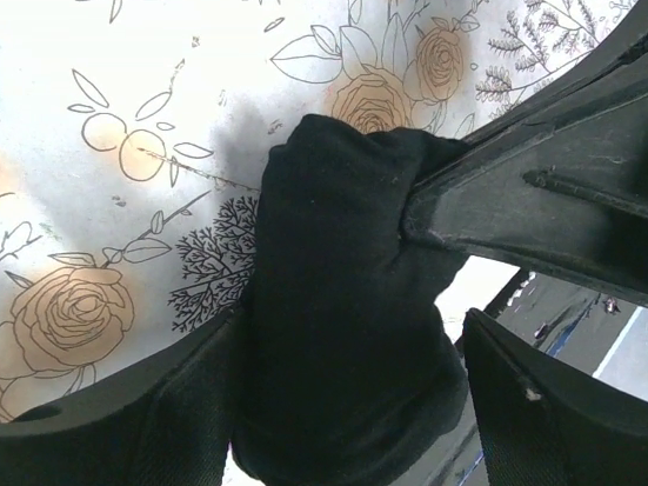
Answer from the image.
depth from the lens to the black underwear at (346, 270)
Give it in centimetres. It's roughly 12.5 centimetres from the lens.
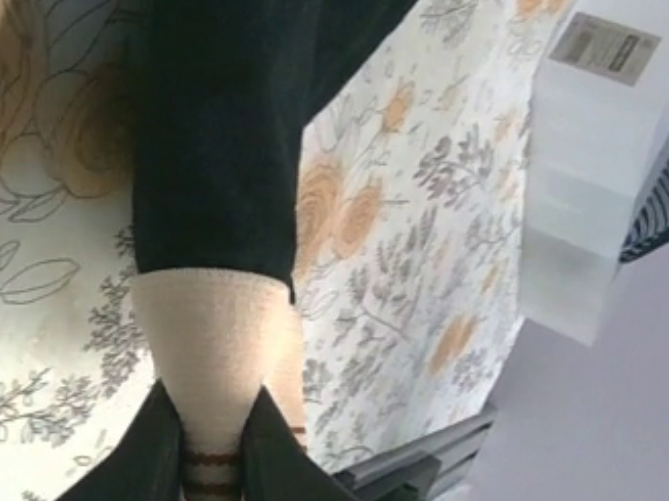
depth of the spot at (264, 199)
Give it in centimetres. It's roughly 13.6 centimetres from the lens.
